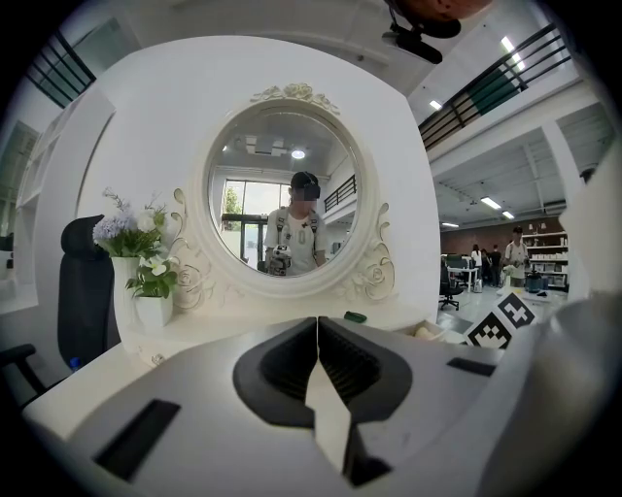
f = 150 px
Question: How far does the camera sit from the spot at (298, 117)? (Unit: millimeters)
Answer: 420 millimeters

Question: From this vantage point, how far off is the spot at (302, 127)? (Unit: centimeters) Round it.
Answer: 43 centimeters

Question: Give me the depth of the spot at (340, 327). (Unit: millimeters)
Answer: 88 millimeters

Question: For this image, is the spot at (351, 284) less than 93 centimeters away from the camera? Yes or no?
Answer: yes

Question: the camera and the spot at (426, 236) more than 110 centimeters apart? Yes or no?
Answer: no

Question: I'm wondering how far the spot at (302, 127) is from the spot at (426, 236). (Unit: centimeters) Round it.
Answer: 64 centimeters

